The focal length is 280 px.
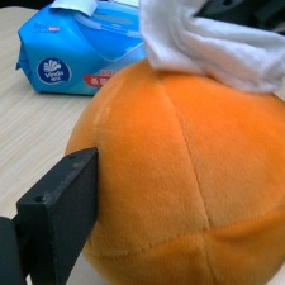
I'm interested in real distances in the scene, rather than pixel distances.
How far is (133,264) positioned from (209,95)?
2.11 inches

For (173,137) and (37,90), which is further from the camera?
(37,90)

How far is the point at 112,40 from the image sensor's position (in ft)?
0.916

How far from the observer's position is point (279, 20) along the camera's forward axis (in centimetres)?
9.0

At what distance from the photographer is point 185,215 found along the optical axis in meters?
0.074

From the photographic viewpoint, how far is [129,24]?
0.297 metres

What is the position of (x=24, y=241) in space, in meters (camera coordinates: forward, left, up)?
(0.064, 0.026, -0.022)

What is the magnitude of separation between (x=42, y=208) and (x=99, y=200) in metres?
0.025

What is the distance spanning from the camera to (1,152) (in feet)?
0.841

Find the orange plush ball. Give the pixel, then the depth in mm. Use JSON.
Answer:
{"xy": [193, 184], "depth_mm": 74}

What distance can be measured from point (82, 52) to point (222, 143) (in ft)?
0.779

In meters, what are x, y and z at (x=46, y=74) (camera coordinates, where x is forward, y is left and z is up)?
(0.299, 0.098, 0.071)

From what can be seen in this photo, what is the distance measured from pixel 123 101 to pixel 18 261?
5.0cm

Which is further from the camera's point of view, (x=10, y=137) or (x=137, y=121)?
(x=10, y=137)

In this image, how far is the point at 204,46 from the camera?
8.8cm

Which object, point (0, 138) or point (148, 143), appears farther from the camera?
point (0, 138)

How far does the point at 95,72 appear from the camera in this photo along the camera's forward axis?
0.289m

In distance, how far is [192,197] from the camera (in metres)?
0.074
